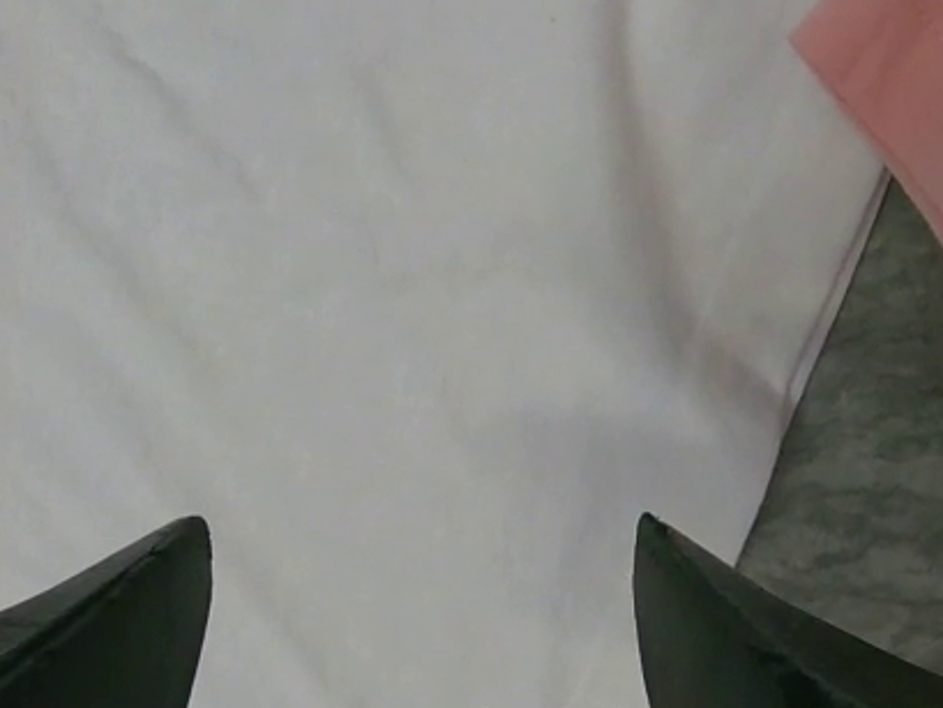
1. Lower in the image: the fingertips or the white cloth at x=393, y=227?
The fingertips.
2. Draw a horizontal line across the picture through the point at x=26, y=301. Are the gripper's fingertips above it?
No.
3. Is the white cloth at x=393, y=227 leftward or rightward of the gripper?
Left.
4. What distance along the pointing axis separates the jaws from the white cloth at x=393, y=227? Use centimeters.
10.9 centimeters.
